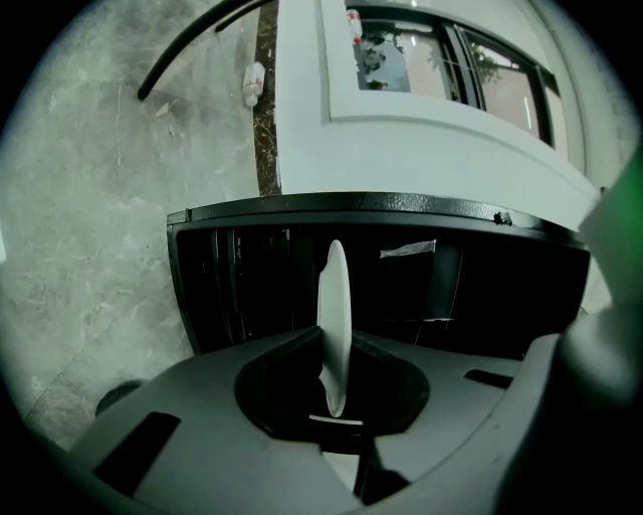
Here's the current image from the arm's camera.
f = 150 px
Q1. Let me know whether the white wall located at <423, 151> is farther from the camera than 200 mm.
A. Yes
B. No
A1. A. Yes

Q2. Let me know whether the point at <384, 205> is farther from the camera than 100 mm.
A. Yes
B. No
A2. A. Yes

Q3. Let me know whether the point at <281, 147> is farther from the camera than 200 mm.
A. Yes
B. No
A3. A. Yes

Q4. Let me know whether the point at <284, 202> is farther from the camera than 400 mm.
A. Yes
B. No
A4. B. No

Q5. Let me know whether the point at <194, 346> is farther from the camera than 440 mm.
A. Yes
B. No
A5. B. No

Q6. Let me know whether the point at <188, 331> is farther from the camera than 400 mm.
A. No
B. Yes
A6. A. No

